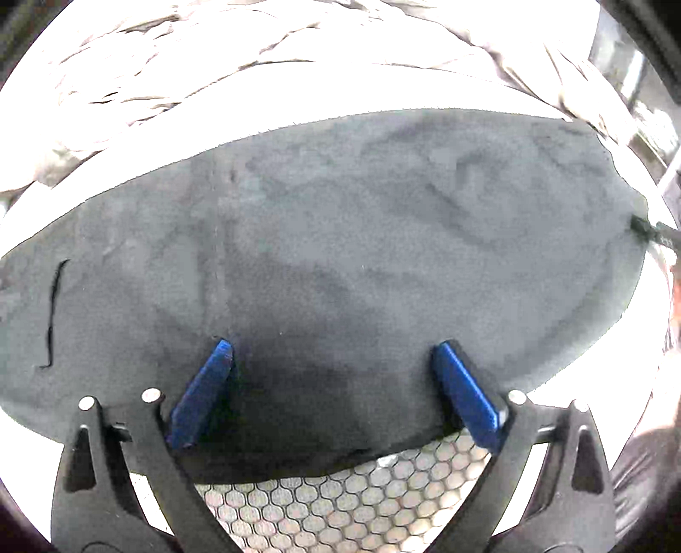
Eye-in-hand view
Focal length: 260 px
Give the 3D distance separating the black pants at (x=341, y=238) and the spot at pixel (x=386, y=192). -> Roughly 5 centimeters.
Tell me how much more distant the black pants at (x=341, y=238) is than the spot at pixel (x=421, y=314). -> Roughly 2 centimeters.
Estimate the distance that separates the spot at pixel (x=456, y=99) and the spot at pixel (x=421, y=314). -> Roughly 37 centimeters.
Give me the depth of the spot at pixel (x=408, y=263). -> Roughly 13 centimeters.
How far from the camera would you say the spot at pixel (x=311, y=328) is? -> Roughly 12 centimeters.
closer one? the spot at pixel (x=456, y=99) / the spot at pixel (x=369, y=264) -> The spot at pixel (x=369, y=264).
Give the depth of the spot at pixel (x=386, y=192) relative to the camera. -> Roughly 16 centimeters.
